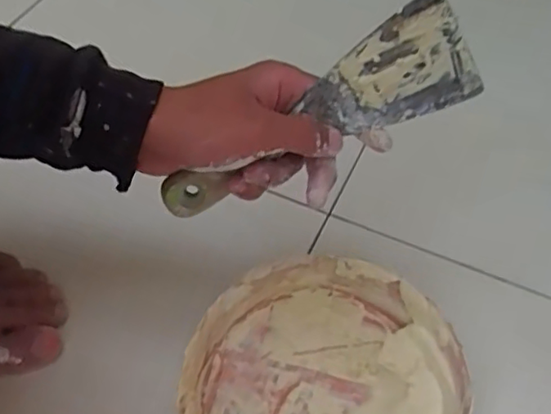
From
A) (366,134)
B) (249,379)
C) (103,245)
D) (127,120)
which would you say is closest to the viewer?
(127,120)

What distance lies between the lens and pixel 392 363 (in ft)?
1.46

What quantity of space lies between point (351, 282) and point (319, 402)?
0.09 m

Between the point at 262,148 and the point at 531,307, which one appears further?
the point at 531,307

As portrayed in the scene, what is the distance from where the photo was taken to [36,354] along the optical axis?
0.46 meters

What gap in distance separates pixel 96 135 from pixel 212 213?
199 millimetres

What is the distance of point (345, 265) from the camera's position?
0.46m

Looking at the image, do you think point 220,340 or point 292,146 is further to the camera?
point 220,340

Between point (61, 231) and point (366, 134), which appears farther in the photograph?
point (61, 231)

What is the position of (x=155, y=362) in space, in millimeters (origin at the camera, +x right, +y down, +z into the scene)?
(-87, 113, 470)

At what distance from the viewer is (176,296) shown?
500mm

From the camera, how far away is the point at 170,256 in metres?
0.52

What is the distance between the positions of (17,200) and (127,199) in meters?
0.09

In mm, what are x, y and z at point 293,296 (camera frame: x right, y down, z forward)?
(14, 68, 486)

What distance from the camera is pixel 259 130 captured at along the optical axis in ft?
1.14

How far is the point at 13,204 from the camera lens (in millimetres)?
520

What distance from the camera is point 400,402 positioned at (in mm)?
433

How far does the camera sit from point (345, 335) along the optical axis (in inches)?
18.57

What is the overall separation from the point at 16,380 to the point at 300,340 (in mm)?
197

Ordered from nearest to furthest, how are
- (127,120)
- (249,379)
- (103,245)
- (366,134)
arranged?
(127,120), (366,134), (249,379), (103,245)

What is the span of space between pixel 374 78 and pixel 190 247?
0.746 ft

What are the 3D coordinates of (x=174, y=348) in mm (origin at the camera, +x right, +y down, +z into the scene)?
(-75, 105, 479)

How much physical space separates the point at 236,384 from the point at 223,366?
1.6 cm
